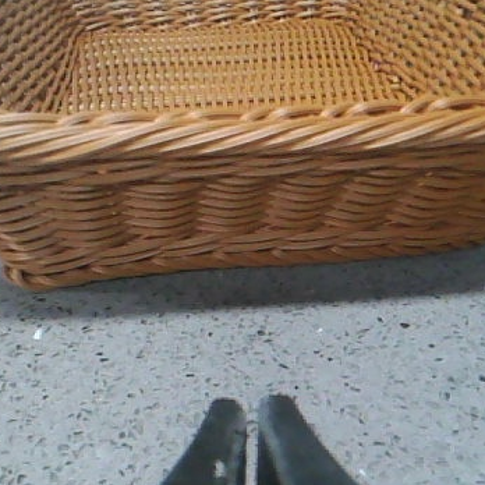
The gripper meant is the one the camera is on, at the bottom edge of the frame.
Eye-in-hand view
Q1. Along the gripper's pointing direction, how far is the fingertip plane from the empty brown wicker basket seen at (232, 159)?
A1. Still 0.089 m.

